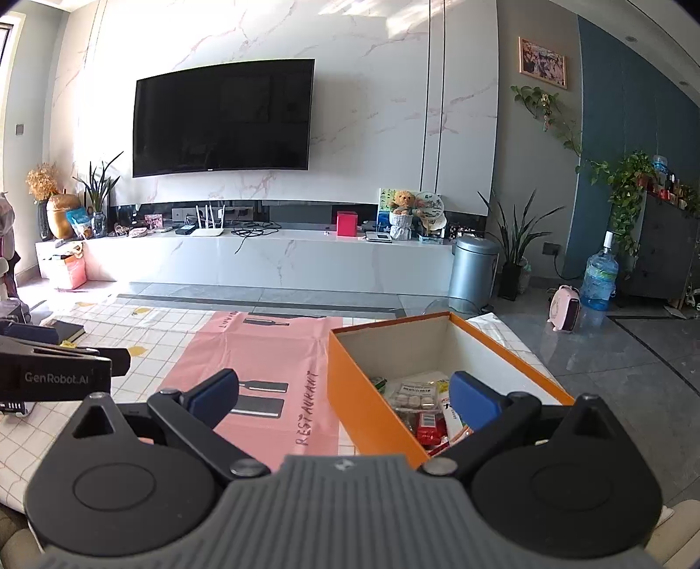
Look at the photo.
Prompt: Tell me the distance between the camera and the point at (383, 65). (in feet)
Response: 5.5

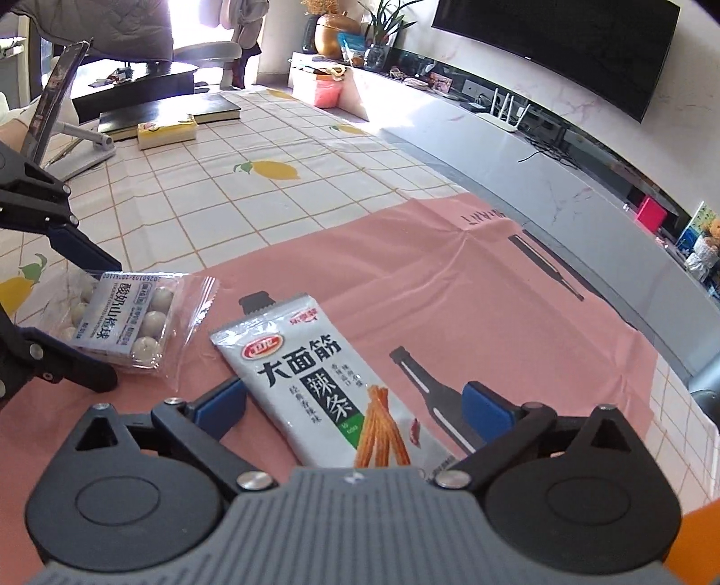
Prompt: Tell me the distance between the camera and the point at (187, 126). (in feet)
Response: 1.1

